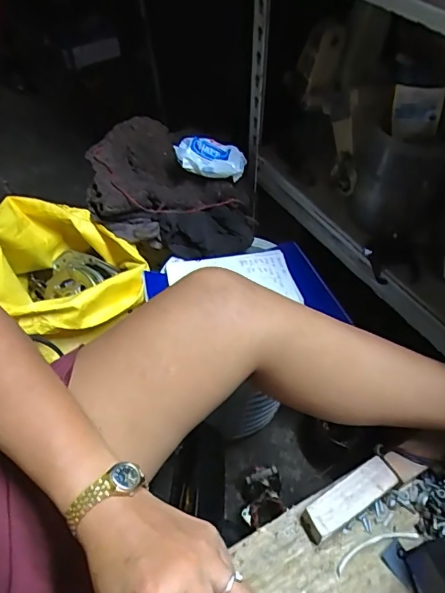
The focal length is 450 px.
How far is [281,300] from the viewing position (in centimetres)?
46.3

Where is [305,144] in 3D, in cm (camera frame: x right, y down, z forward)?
(15.7, -28.5, 84.0)

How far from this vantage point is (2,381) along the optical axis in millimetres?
341

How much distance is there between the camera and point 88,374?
419mm

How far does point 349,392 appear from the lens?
1.554ft

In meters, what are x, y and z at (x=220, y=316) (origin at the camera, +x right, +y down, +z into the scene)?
(-0.002, 0.019, 0.429)

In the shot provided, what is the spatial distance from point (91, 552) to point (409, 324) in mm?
569

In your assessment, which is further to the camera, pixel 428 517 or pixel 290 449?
pixel 290 449

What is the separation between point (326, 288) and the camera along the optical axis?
764 millimetres

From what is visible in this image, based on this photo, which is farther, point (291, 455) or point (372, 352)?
point (291, 455)

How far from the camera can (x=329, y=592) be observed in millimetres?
520

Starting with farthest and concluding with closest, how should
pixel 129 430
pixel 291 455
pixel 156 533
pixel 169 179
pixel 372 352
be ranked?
pixel 291 455 → pixel 169 179 → pixel 372 352 → pixel 129 430 → pixel 156 533

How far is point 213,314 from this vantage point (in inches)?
16.88

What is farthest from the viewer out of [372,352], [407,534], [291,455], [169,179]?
[291,455]

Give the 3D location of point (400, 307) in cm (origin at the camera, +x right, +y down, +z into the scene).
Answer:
(27.9, 1.8, 69.8)

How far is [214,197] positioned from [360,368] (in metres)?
0.449

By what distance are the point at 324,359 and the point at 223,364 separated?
0.112 m

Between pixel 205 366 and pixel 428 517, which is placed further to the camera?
pixel 428 517

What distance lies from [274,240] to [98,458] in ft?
1.886

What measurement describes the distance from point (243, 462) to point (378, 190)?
2.074 ft

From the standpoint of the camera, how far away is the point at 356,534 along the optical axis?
21.91 inches

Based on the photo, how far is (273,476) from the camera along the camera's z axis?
86.0 centimetres

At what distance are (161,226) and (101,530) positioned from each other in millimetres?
553
